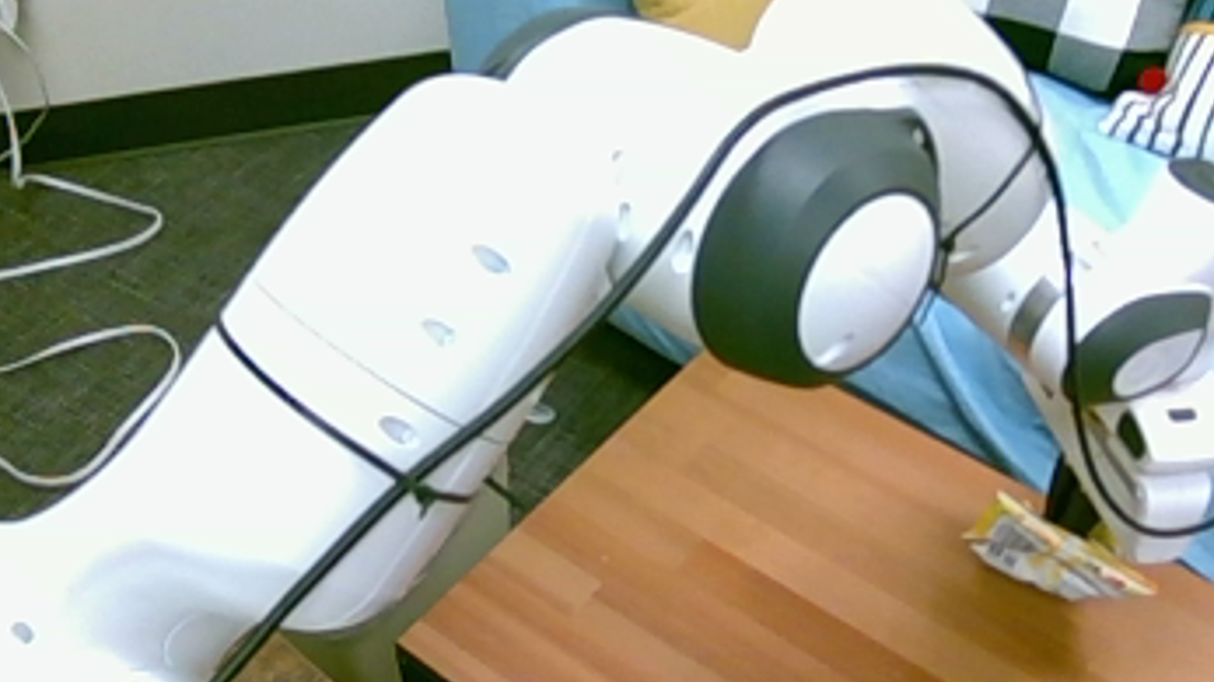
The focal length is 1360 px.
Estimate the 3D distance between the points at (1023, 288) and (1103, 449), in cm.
19.1
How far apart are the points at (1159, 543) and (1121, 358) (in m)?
0.18
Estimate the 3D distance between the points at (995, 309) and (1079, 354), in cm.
6.4
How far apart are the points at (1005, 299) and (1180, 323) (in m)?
0.10
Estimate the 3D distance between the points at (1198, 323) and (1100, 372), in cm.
6.8
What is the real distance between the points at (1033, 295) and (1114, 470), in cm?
19.1
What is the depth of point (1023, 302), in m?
0.82
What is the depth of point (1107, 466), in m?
0.95
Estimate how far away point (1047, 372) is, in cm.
82.2
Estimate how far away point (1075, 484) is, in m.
1.01
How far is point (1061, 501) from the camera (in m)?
1.03
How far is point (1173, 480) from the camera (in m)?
0.89
